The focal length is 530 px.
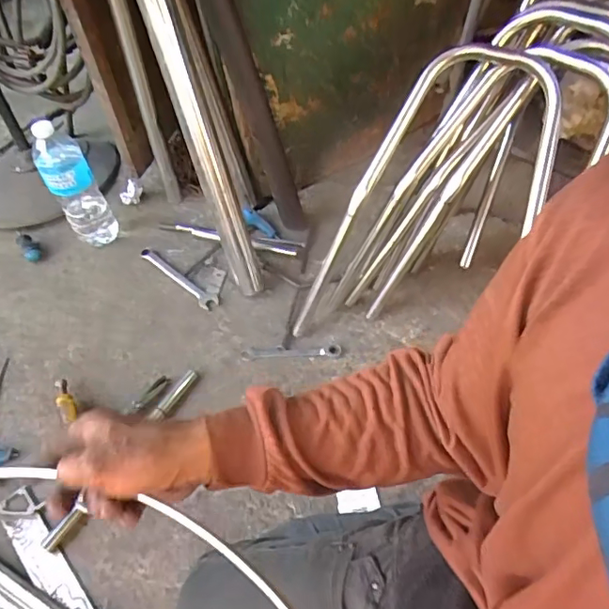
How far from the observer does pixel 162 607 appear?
673mm

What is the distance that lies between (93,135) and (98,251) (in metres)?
0.457

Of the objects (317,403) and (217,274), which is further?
(217,274)

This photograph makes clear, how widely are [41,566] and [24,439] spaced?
19.8 cm

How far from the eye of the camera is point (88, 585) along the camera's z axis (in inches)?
26.94

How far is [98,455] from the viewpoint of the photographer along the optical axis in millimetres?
356

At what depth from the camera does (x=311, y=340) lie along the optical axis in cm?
90.6

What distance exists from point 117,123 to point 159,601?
779mm

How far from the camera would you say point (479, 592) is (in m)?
0.385

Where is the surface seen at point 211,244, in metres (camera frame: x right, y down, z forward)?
(-0.178, -0.114, 1.018)

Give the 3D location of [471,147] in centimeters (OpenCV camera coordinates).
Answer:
(24.5, -23.1, 78.0)

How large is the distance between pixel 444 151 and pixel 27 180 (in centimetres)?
84.3

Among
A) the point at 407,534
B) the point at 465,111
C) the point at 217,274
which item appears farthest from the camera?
the point at 217,274

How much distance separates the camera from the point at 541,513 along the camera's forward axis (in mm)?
253

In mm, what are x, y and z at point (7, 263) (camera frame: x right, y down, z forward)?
(-579, -80, 1034)

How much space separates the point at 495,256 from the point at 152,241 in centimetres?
66.1

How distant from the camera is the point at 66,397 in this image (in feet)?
2.638

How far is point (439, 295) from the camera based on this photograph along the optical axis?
3.207 ft

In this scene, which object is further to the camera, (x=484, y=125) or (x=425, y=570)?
(x=484, y=125)

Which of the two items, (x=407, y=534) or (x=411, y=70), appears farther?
(x=411, y=70)

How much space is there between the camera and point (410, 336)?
902 millimetres

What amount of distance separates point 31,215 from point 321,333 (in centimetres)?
64.5

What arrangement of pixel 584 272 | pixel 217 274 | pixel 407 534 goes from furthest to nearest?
1. pixel 217 274
2. pixel 407 534
3. pixel 584 272
